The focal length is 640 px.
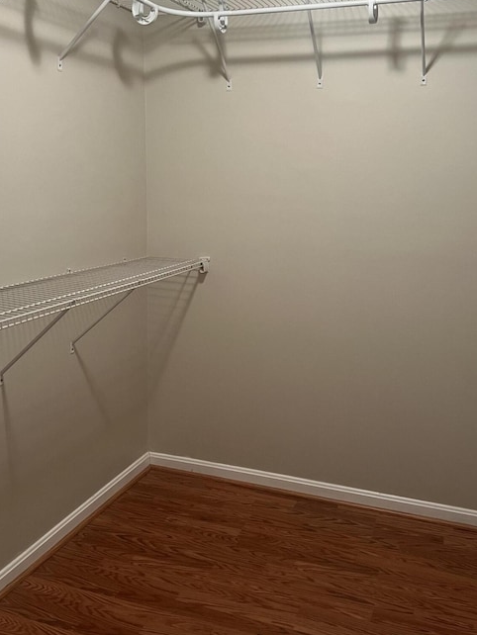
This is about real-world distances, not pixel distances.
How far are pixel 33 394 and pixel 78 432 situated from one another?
35 centimetres

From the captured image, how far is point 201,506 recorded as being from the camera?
276 cm

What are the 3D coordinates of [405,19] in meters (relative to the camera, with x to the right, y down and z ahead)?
(0.63, -1.13, 2.35)

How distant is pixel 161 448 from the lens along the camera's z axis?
10.2 ft

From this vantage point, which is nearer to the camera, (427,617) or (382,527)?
(427,617)

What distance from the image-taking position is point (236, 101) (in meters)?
2.66

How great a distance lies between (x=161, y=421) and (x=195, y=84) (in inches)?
60.8

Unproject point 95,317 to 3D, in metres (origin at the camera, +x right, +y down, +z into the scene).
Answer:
(-0.57, 0.00, 2.62)

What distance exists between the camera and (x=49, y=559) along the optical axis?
240cm

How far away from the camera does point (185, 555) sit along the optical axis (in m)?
2.43

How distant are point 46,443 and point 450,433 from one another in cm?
157

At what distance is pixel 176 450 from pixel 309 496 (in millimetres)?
662

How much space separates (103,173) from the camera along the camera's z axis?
256cm

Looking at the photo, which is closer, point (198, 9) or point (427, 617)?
point (427, 617)

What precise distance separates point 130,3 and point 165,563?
2177mm

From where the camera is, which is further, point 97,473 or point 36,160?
point 97,473

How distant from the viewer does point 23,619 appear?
210cm

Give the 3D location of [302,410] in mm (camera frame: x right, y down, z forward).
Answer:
(280, 407, 2824)

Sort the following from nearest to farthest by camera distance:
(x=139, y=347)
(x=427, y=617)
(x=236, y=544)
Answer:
1. (x=427, y=617)
2. (x=236, y=544)
3. (x=139, y=347)

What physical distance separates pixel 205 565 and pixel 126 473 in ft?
2.37

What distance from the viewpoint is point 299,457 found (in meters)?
2.87

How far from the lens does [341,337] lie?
2.69 meters

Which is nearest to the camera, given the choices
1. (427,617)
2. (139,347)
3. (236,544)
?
(427,617)
